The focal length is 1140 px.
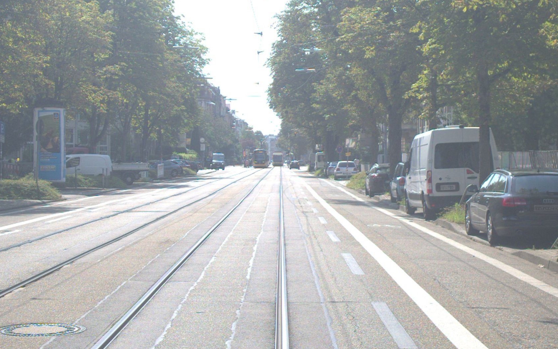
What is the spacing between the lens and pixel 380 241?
21.1 meters

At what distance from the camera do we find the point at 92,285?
1334 centimetres

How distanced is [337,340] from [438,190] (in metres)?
21.5

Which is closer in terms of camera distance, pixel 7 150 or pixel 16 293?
pixel 16 293

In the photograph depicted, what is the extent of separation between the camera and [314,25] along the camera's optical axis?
4851cm

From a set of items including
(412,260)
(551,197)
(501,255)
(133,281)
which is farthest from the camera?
(551,197)

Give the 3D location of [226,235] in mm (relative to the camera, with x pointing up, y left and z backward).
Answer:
(-1186, 1037, -22416)

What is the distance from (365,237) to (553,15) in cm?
749

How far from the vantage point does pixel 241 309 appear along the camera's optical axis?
11.4m

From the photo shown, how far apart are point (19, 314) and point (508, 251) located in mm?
11667

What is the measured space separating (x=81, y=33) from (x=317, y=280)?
44245 mm

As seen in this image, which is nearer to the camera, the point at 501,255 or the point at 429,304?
the point at 429,304

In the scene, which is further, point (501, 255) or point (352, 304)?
point (501, 255)

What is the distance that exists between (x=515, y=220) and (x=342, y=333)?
1160 cm

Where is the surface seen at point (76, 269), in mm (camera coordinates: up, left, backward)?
(-1260, 2703, -15215)

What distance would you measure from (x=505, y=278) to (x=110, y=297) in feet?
18.8

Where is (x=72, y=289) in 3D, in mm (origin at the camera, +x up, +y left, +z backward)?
(-1289, 2338, -12911)

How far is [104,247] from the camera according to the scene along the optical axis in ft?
62.8

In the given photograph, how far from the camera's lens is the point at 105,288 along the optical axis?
13114 mm

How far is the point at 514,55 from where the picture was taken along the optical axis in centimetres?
2796

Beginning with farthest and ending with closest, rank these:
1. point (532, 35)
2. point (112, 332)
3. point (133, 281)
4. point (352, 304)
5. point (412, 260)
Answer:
point (532, 35) → point (412, 260) → point (133, 281) → point (352, 304) → point (112, 332)

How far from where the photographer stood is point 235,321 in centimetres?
1058

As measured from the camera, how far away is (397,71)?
42833 millimetres
